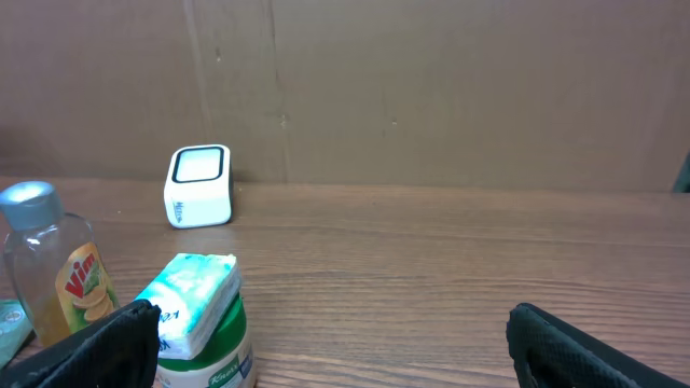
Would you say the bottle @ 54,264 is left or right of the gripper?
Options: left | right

left

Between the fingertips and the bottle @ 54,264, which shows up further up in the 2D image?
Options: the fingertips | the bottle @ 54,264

the bottle @ 54,264

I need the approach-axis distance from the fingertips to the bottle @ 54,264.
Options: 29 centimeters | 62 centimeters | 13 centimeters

13 centimeters

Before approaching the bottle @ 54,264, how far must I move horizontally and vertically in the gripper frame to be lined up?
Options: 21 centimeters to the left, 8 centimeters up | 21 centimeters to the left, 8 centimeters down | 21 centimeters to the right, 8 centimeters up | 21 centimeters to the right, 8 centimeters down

21 centimeters to the left, 8 centimeters down

